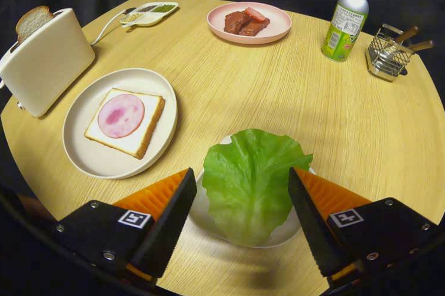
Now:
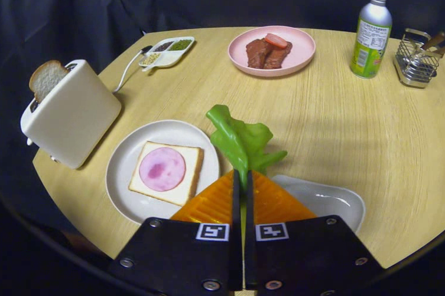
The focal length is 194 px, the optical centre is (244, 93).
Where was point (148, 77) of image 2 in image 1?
[126, 33]
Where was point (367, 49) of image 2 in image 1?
[339, 32]
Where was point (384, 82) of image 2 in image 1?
[352, 68]
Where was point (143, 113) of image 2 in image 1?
[114, 64]
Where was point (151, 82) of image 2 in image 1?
[128, 38]
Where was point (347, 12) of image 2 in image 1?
[331, 3]
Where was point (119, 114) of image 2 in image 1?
[90, 64]
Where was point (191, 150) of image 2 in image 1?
[152, 98]
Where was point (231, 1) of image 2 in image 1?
out of view
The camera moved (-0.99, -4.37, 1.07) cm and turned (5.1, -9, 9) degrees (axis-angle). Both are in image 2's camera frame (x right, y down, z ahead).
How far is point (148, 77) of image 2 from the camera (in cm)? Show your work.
Match in image 1: (126, 33)
Lens distortion: too large to triangulate
Estimated depth ≈ 47.8 cm
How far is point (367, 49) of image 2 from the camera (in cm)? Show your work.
Match in image 1: (339, 32)
Lens distortion: too large to triangulate
Estimated depth ≈ 28.0 cm
